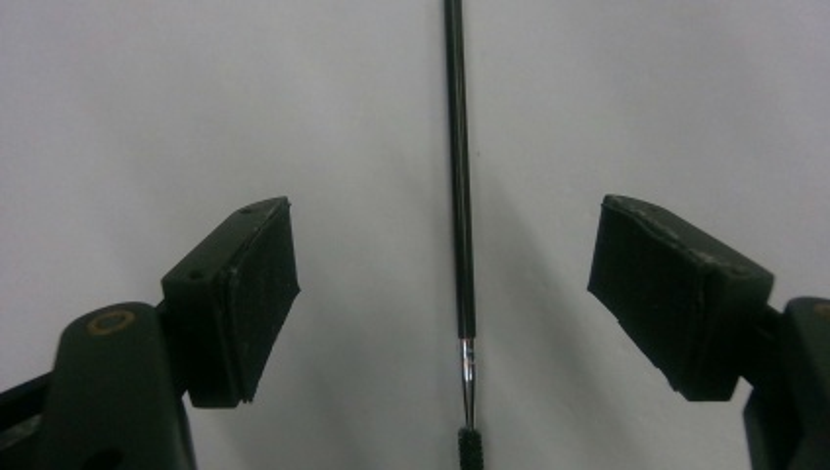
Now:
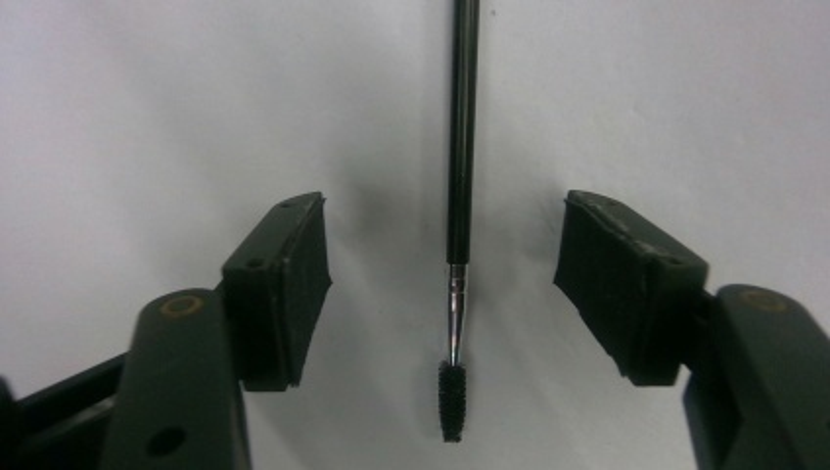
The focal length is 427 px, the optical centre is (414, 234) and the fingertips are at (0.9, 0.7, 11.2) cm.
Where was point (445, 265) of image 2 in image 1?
[456, 340]
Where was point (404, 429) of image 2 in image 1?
out of view
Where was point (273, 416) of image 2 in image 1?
out of view
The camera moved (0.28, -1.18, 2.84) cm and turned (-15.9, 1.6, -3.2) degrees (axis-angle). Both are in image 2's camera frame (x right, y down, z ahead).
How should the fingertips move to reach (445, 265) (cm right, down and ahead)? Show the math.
Match in image 1: (456, 340)
Lens distortion: small
Without the rotation = (456, 340) rotated by (15.9, -1.6, 3.2) degrees = (440, 221)
Shift in y = 221 - 265 = -44 px
Pixels from centre = 221 - 234 = -13 px
Depth = (focal length × move down - pixels from centre × move ahead) / shift = (427 × (-1.18) - (-13) × 2.84) / (-44) = (-503.86 - (-36.92)) / (-44) = -466.94 / (-44) = 10.6 cm
Right of the camera = (x - centre x) × depth / focal length = (445 - 414) × 10.6 / 427 = 0.8 cm
Down from the camera = (y - centre y) × depth / focal length = (265 - 234) × 10.6 / 427 = 0.8 cm
From the fingertips = (right, down, depth) - fingertips = (0.8, 0.8, 10.6) - (0.9, 0.7, 11.2) = (-0.1, 0.1, -0.6) cm
Between the fingers? yes
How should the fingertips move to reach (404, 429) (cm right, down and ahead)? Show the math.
Match in image 1: out of view, so can't triangulate
Depth ≈ 12.7 cm
Right of the camera = (x - centre x) × depth / focal length = (404 - 414) × 12.7 / 427 = -0.3 cm
Down from the camera = (y - centre y) × depth / focal length = (429 - 234) × 12.7 / 427 = 5.8 cm
From the fingertips = (right, down, depth) - fingertips = (-0.3, 5.8, 12.7) - (0.9, 0.7, 11.2) = (-1.2, 5.1, 1.5) cm
Between the fingers? no
